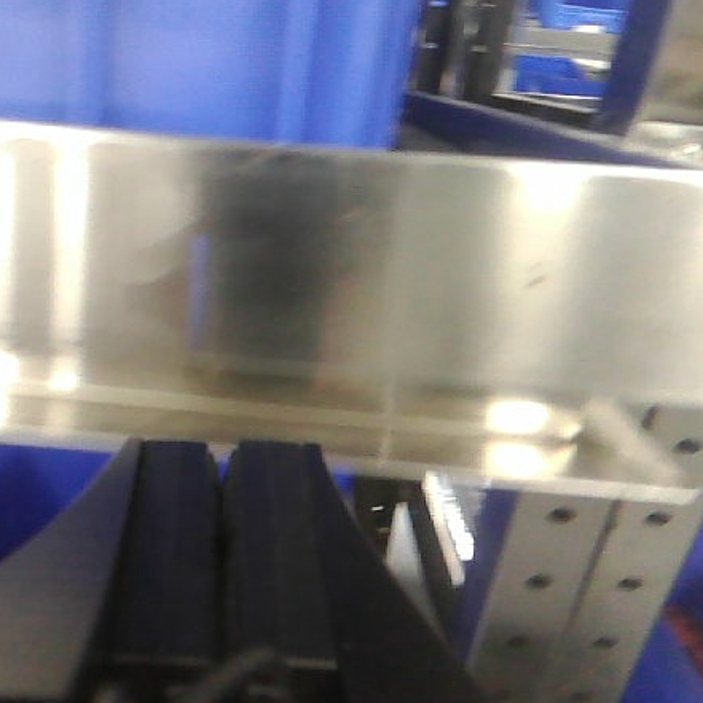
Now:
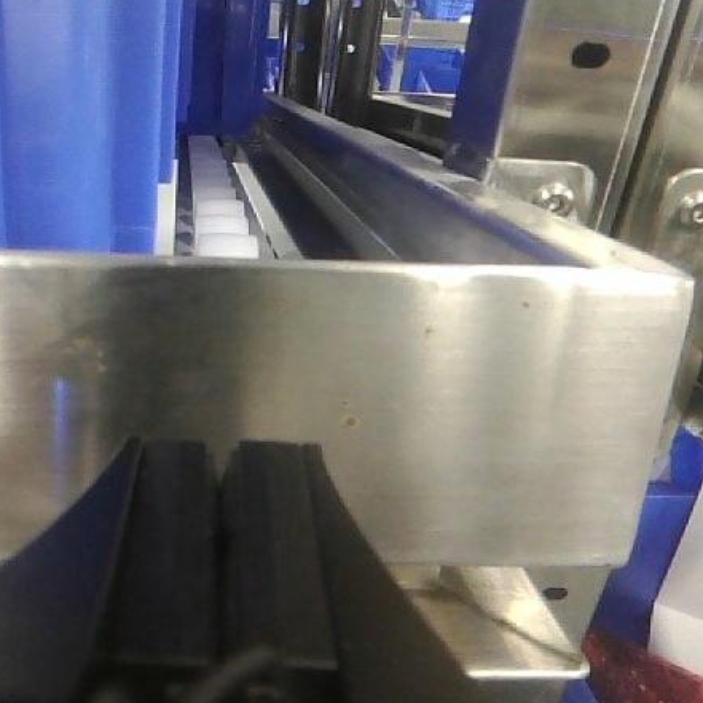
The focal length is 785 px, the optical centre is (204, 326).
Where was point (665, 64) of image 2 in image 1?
out of view
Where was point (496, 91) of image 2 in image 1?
[640, 67]
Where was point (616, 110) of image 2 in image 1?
out of view
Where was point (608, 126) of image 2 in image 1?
out of view
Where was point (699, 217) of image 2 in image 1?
out of view
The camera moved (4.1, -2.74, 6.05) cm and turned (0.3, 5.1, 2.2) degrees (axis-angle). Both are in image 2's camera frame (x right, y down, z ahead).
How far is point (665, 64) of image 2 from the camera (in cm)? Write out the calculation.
Match in image 1: out of view, so can't triangulate
Depth by eye ≈ 25.2 cm
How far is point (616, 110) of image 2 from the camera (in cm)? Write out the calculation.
Match in image 1: out of view, so can't triangulate
Depth by eye ≈ 25.9 cm
